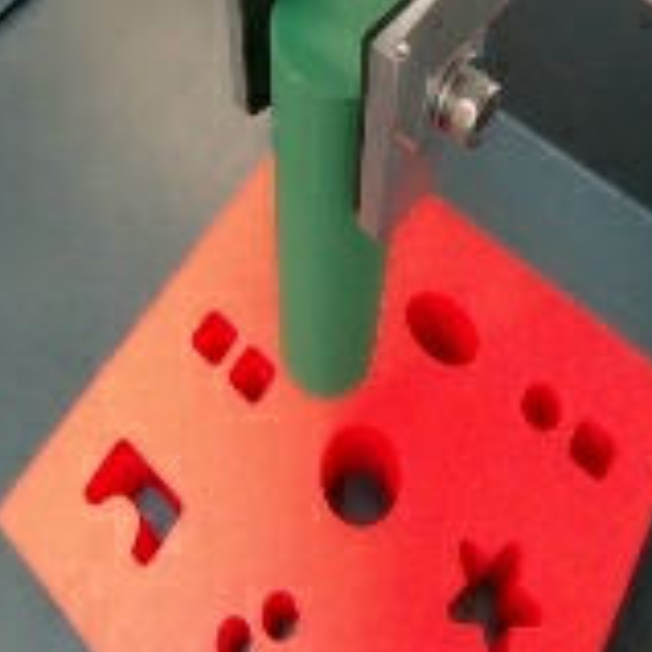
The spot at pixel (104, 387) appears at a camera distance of 0.307 meters.
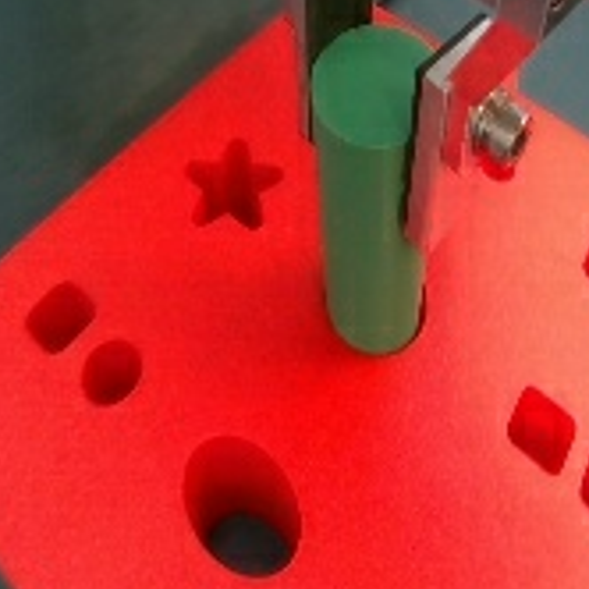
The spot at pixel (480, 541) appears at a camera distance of 0.155 meters.
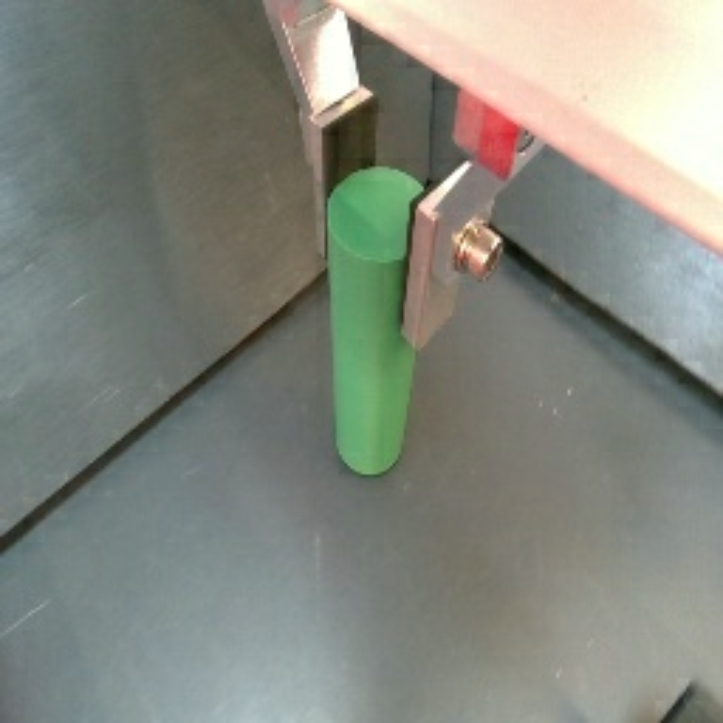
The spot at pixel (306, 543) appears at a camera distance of 0.191 meters.
